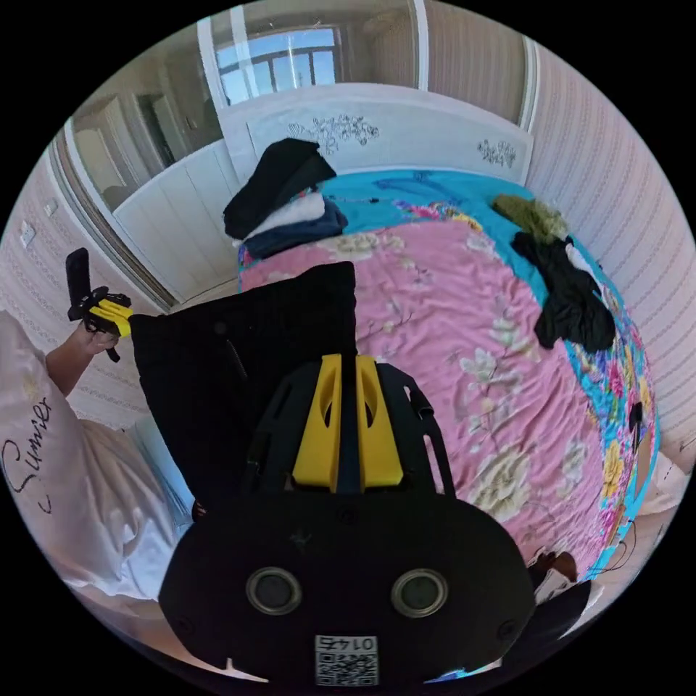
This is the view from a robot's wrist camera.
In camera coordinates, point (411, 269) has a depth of 518 millimeters.
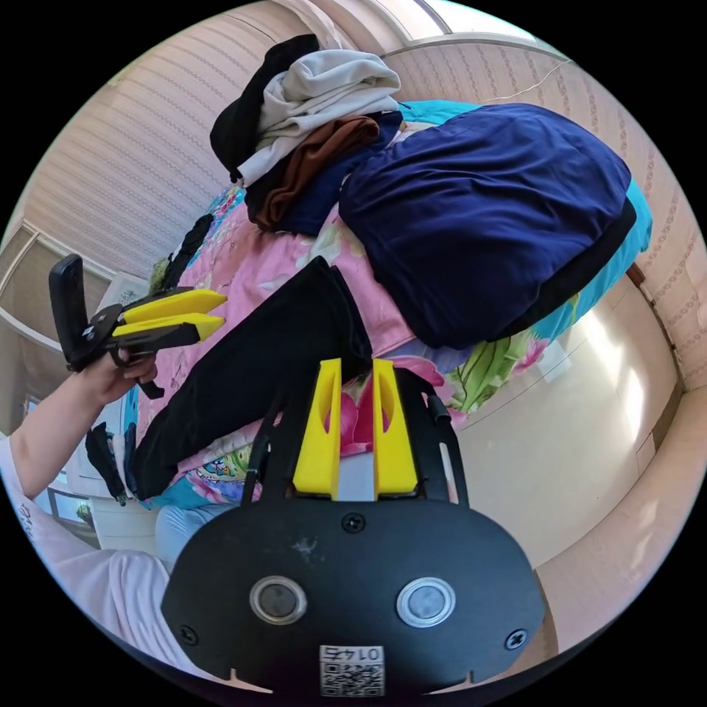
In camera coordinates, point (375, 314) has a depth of 196 millimeters.
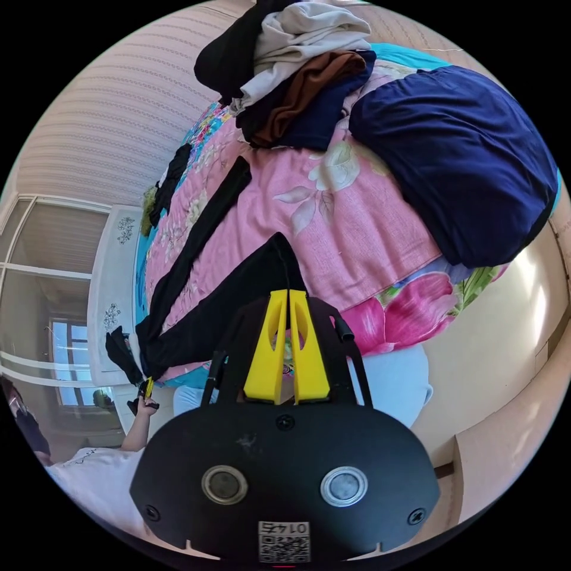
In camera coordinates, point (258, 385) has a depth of 61 millimeters.
